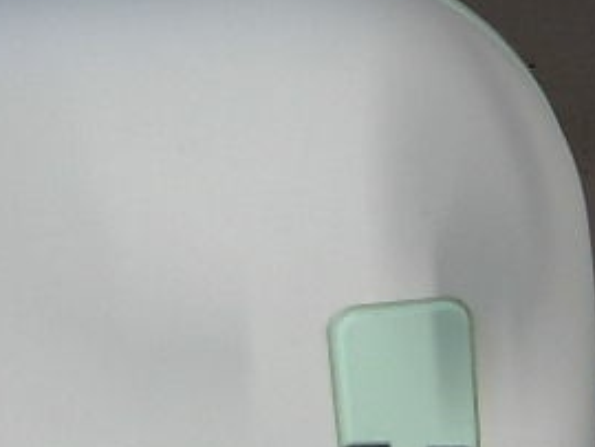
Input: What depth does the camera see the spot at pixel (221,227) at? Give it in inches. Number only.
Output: 7.0
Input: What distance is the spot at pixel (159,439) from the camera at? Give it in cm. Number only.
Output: 19.1
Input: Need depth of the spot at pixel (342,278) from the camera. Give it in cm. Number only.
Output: 18.0
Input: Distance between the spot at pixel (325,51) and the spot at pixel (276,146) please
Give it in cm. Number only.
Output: 1.9
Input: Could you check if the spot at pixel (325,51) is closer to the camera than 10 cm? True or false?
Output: false
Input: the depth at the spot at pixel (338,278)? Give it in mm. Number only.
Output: 180
